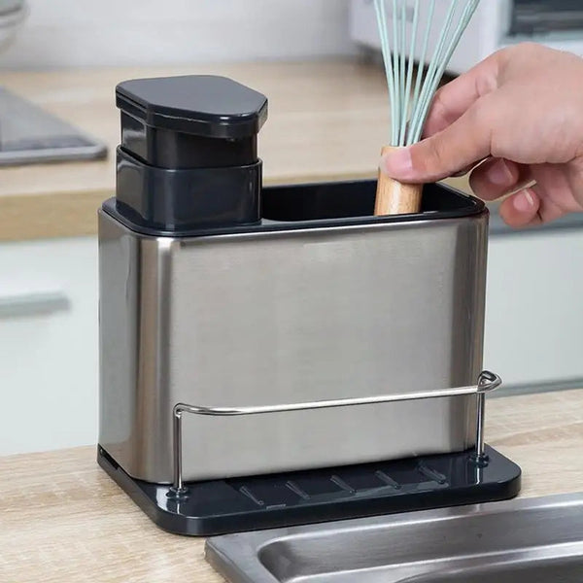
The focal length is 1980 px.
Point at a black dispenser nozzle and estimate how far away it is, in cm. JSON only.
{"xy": [189, 153], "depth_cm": 96.9}
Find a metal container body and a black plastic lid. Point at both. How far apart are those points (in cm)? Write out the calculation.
Metal container body: at (289, 342), depth ~ 99.1 cm
Black plastic lid: at (195, 104), depth ~ 96.8 cm
Difference across the image ~ 12.5 cm
Depth difference = 99.1 - 96.8 = 2.3 cm
Distance = sqrt(difference across the image**2 + depth difference**2) = sqrt(12.5**2 + 2.3**2) = 12.7 cm
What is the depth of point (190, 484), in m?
1.003
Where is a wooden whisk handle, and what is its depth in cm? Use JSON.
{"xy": [395, 194], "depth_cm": 103.4}
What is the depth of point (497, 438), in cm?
110.1
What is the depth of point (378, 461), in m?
1.036
